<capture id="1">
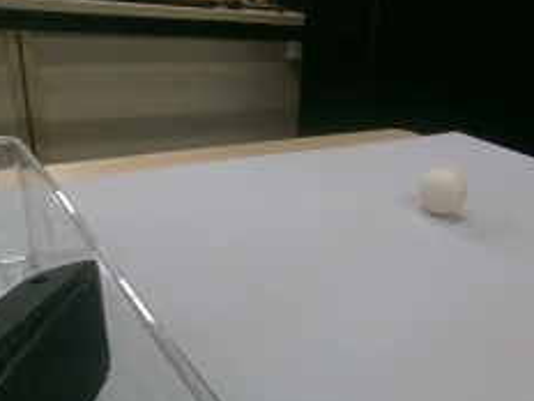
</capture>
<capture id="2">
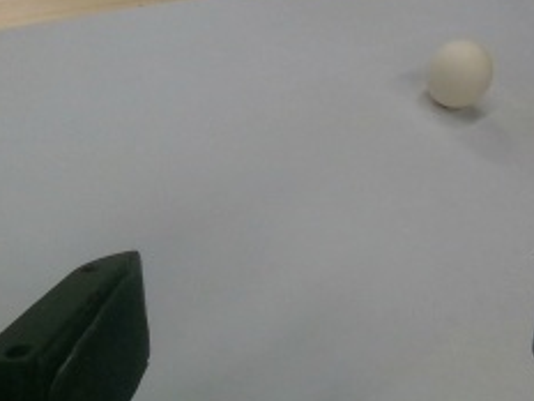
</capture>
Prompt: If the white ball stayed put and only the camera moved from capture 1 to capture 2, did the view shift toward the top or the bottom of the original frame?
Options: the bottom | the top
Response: the bottom

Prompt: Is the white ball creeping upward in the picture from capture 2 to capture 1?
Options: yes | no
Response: no

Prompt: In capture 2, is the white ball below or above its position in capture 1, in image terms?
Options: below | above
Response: above

